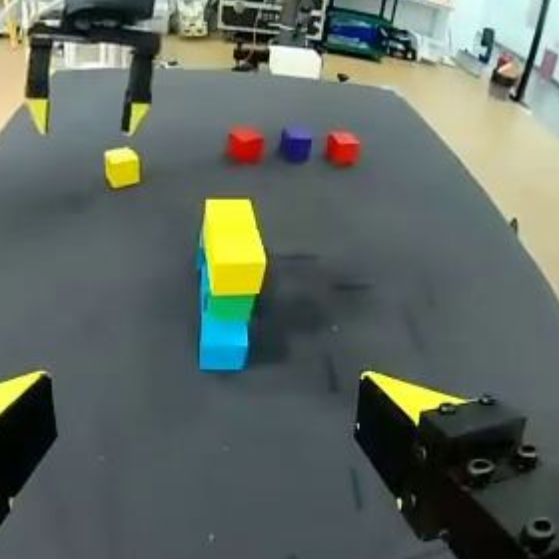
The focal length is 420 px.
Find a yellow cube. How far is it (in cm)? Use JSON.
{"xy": [236, 254], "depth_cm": 24.8}
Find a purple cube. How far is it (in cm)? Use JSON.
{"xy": [298, 140], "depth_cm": 50.5}
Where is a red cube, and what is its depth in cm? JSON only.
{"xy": [342, 144], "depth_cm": 50.8}
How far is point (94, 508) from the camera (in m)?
0.20
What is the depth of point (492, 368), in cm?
29.1
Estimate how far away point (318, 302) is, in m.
0.34
